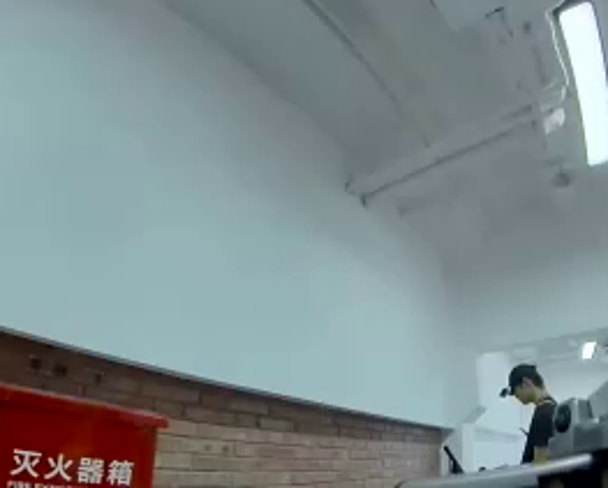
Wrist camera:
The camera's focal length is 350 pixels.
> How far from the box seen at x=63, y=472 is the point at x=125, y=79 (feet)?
4.3
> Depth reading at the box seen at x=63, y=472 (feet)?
1.3
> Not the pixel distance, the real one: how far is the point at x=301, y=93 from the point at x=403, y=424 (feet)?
7.3
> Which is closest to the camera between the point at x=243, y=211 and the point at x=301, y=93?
point at x=243, y=211
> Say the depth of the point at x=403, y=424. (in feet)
7.3
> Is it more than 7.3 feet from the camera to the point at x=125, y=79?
no
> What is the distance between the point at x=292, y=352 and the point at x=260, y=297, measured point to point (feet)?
0.9
